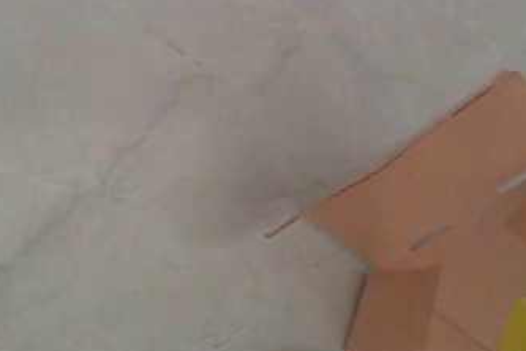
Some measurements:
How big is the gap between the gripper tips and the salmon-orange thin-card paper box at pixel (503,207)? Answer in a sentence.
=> The salmon-orange thin-card paper box at pixel (503,207) is located 17.9 centimeters from the end effector's fingertips.
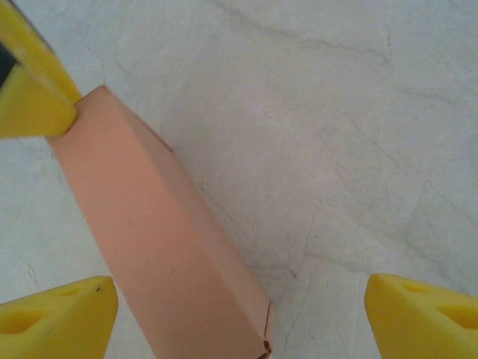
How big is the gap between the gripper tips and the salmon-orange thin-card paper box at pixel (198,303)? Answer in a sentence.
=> The salmon-orange thin-card paper box at pixel (198,303) is located 3.5 centimeters from the end effector's fingertips.
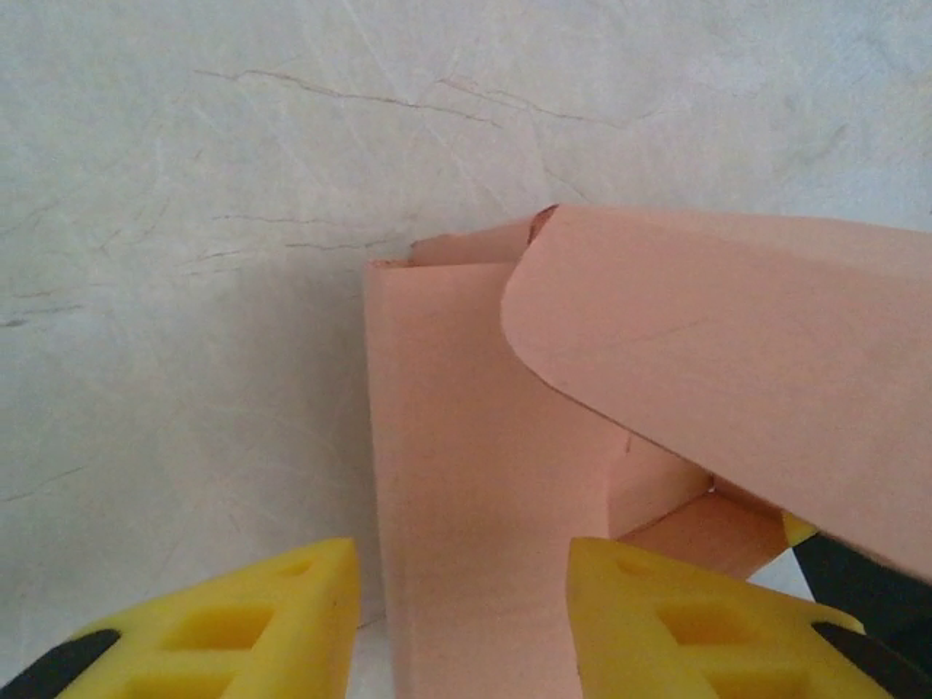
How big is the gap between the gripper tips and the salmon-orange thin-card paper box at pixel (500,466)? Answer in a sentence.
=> The salmon-orange thin-card paper box at pixel (500,466) is located 2.1 centimeters from the end effector's fingertips.
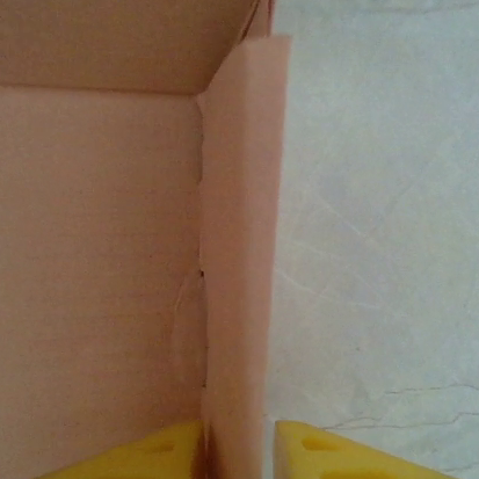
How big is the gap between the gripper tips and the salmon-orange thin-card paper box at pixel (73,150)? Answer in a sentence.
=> The salmon-orange thin-card paper box at pixel (73,150) is located 6.7 centimeters from the end effector's fingertips.
